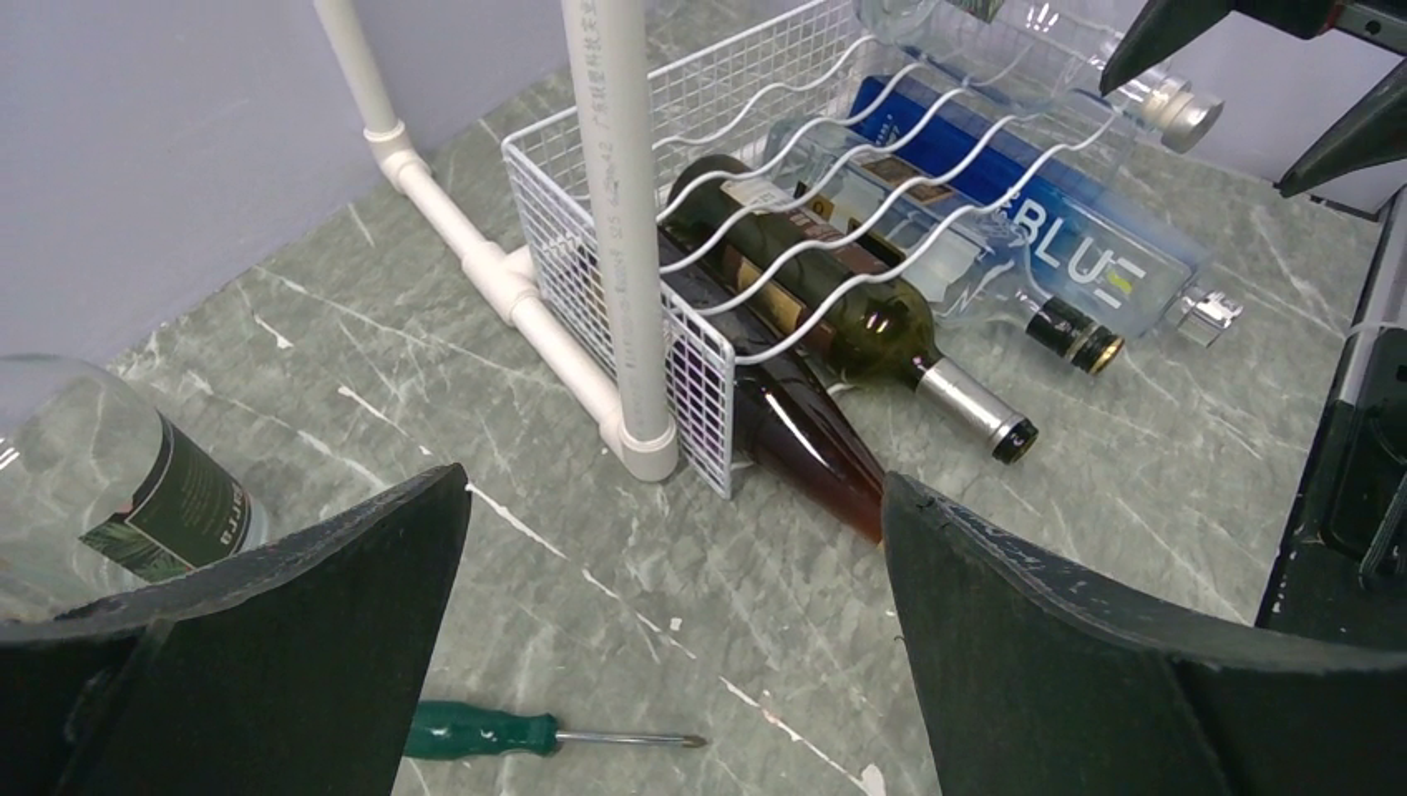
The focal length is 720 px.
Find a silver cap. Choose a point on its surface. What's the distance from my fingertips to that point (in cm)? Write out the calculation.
Where the fingertips would meet: pixel (672, 486), depth ≈ 14.9 cm
Silver cap: pixel (1208, 310), depth ≈ 44.6 cm
Ahead = object depth - fingertip depth = 44.6 - 14.9 = 29.7 cm
Right of the fingertips ≈ 32.5 cm
Down from the fingertips ≈ -7.5 cm
Total distance = √(ahead² + right² + down²) = √(29.7² + 32.5² + (-7.5)²) = 44.7 cm
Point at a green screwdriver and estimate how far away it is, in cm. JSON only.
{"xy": [457, 730], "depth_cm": 34.5}
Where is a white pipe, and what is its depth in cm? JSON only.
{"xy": [603, 33], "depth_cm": 21.7}
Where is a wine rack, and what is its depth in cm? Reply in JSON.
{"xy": [778, 73], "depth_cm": 51.5}
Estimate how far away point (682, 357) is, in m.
0.361
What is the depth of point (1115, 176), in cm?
60.9
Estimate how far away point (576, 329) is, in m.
0.501
